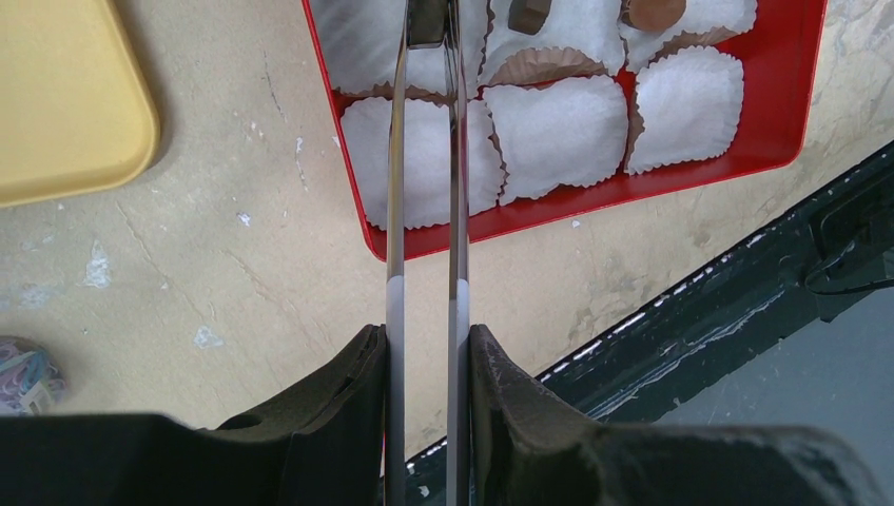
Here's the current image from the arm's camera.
- Which way should the gripper drift, right or left, to steer clear of the yellow tray at (79, 118)?
A. right B. left
- A. right
- If this photo were mirrored side-to-side, on which side of centre would the red box at (777, 50) be: right or left?
A. right B. left
- B. left
- For a person standing where the camera is and facing the same way, which hand, left or right, is nearer to the red box at (777, 50)?
A. right B. left
- A. right
